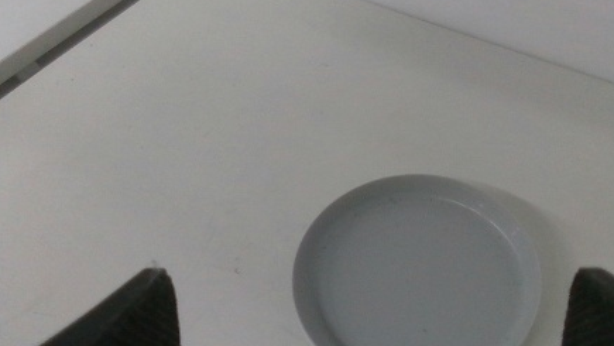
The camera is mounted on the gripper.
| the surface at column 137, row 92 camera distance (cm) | 69.9 |
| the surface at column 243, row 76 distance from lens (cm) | 68.9 |
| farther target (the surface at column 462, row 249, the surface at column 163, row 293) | surface at column 462, row 249 |
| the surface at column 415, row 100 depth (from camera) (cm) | 62.9 |
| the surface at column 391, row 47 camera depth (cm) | 68.5 |
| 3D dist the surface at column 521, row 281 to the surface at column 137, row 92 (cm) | 44.1 |
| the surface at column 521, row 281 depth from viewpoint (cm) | 48.6 |
